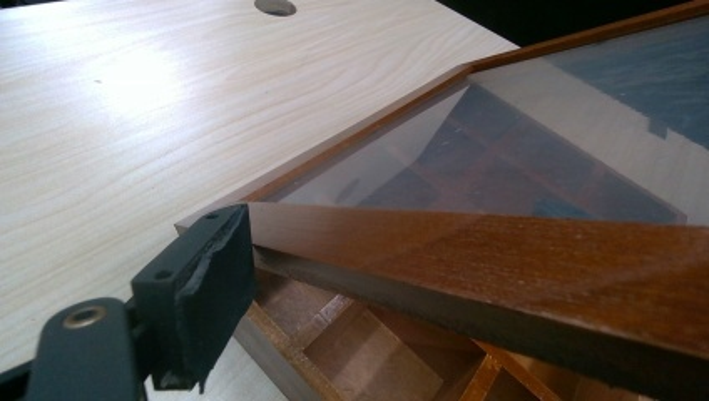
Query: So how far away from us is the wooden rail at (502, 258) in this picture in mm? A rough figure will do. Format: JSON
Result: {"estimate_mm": 63}
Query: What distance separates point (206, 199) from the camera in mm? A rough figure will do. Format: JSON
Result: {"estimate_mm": 239}
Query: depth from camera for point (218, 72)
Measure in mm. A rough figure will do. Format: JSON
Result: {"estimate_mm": 326}
